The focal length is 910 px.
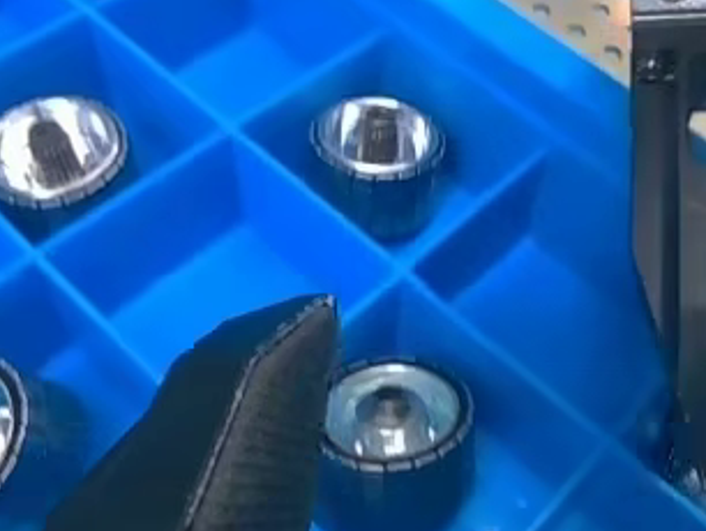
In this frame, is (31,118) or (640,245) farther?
(31,118)

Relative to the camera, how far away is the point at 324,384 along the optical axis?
102mm

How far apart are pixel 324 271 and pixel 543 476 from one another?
0.071 m

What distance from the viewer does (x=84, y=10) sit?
242mm

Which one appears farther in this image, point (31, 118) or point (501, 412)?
point (31, 118)

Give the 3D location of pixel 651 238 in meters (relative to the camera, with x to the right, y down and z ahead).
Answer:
(0.051, -0.004, 0.149)

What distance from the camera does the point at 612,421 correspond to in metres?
0.201

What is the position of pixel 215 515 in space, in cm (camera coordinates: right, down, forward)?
(-1.0, 1.9, 7.0)

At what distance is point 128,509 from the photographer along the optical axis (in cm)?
6.9

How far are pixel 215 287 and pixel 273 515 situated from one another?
0.495 ft

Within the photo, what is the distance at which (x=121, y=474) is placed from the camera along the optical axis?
0.240ft

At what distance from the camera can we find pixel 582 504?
0.617ft

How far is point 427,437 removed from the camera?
18.6cm

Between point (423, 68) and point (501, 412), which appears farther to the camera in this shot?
point (423, 68)

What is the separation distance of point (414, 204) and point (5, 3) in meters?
0.138

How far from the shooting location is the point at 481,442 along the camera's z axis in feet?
0.665

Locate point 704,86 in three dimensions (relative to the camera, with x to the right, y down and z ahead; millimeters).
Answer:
(64, -33, 158)

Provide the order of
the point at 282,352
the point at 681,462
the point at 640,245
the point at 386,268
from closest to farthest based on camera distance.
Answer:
1. the point at 282,352
2. the point at 640,245
3. the point at 681,462
4. the point at 386,268

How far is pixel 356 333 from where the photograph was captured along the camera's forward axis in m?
0.198

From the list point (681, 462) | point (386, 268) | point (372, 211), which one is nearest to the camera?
point (681, 462)

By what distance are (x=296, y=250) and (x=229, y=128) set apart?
33 millimetres

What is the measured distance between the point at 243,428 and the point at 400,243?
16.5 cm
